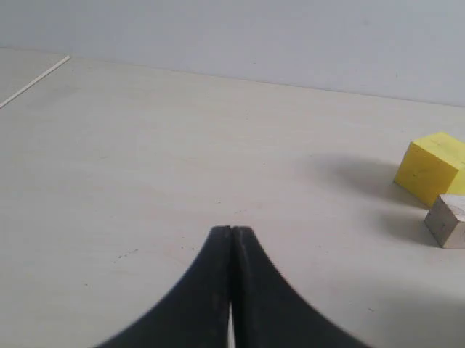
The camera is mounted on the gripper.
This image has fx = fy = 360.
Q: Please report the left/right offset of the smallest cube at column 445, row 220 from the gripper. [millimetres]
A: Right: 211 mm.
Q: the yellow cube at column 431, row 170 less than 100 mm from the end effector fingertips
A: No.
Q: How much does the wrist need to advance for the fingertips to be even with the smallest cube at column 445, row 220? [millimetres]
A: 214 mm.
